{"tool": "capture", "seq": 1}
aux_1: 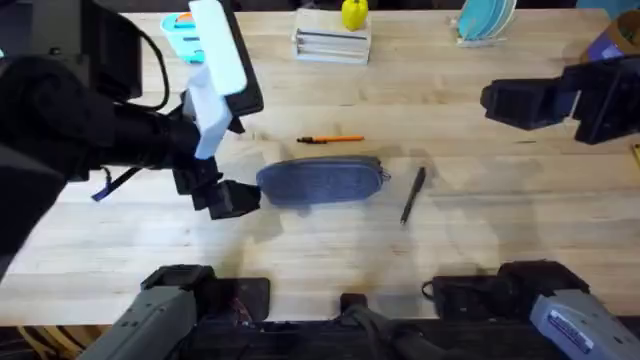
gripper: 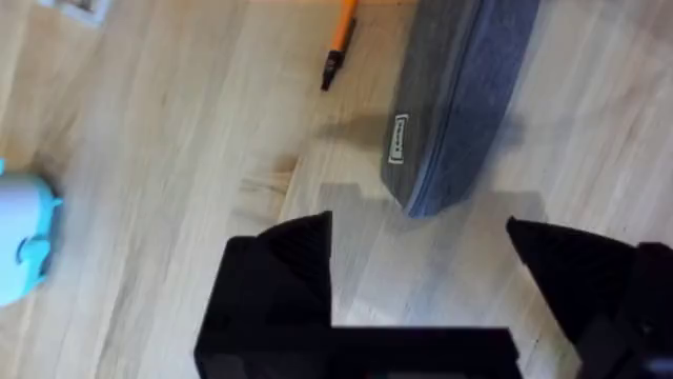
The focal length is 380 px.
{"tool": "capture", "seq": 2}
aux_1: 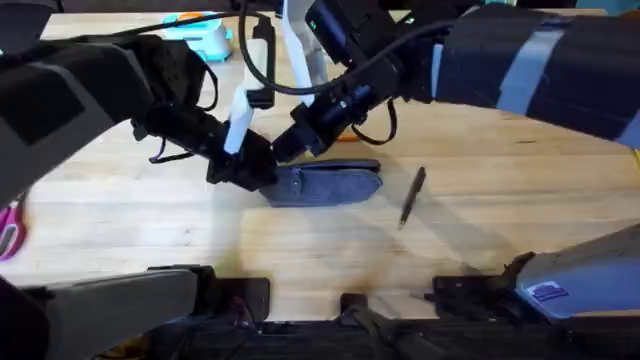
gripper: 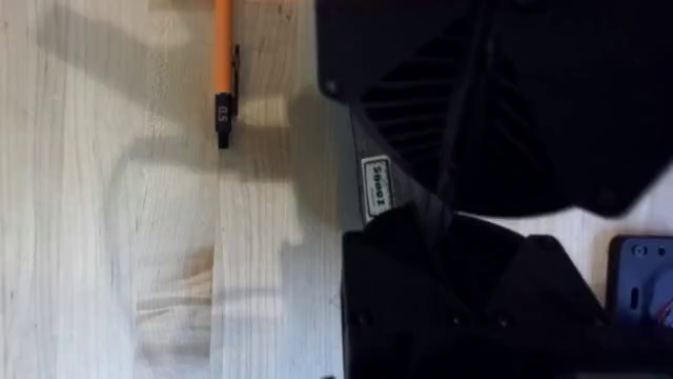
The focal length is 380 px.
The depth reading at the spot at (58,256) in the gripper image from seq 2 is 23.5 centimeters.
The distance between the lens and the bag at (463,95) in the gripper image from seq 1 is 23.4 centimeters.
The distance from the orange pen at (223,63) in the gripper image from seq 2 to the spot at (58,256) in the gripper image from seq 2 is 15.6 centimeters.
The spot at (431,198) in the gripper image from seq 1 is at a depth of 27.0 centimeters.
